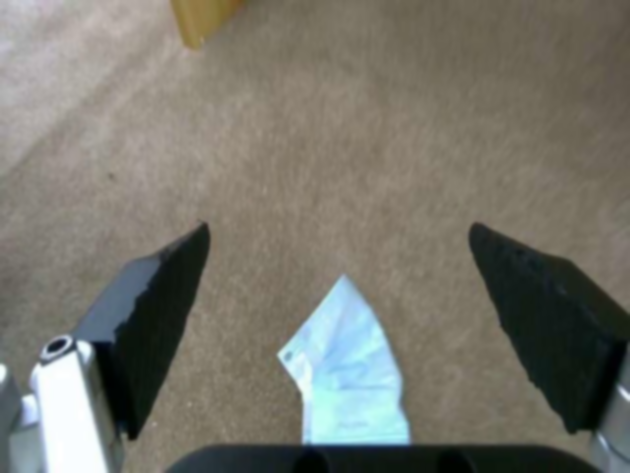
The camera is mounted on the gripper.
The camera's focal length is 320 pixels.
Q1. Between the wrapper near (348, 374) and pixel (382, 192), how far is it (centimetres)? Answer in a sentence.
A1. The real-world distance between pixel (382, 192) and the wrapper near (348, 374) is approximately 15.8 cm.

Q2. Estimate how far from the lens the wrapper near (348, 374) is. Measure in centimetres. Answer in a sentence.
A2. In this image, the depth of the wrapper near (348, 374) is roughly 27.8 cm.

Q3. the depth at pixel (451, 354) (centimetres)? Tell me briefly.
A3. The distance from the camera to pixel (451, 354) is 28.5 cm.

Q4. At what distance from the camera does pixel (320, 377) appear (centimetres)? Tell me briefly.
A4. The range from the camera to pixel (320, 377) is 27.9 cm.

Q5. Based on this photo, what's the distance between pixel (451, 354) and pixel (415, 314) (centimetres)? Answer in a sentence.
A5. The direct distance between pixel (451, 354) and pixel (415, 314) works out to 4.0 cm.

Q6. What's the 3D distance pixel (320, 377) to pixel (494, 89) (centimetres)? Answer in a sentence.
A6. The direct distance between pixel (320, 377) and pixel (494, 89) works out to 35.3 cm.

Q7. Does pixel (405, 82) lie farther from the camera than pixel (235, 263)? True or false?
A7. True.

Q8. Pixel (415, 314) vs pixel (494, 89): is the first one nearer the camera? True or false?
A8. True.

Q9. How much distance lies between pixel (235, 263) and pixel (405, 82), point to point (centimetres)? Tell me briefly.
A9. The 3D distance between pixel (235, 263) and pixel (405, 82) comes to 28.5 cm.

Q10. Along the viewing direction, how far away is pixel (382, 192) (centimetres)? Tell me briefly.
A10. Pixel (382, 192) has a depth from the camera of 35.8 cm.

